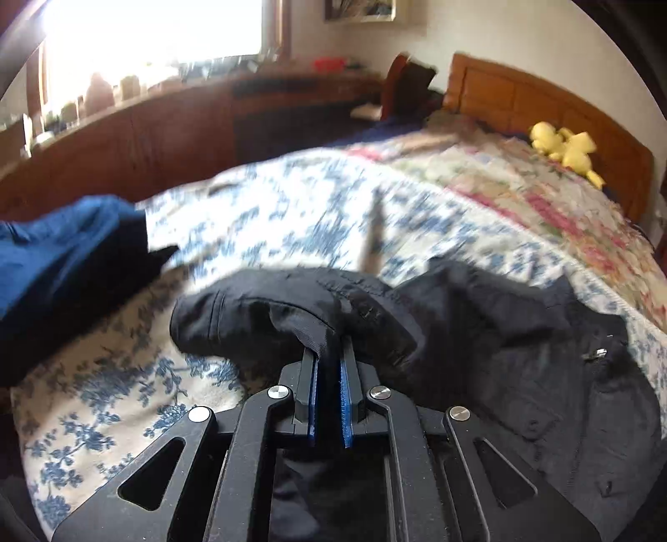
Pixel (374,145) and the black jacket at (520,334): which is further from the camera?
Pixel (374,145)
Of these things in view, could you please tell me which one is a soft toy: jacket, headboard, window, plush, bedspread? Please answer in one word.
Plush
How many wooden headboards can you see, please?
One headboard
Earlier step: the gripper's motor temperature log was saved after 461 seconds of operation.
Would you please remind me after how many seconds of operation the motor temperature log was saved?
The log was saved after 461 seconds of operation.
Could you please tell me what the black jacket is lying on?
The black jacket is lying on a bedspread with a blue floral pattern.
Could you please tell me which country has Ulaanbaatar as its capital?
Ulaanbaatar is the capital of Mongolia.
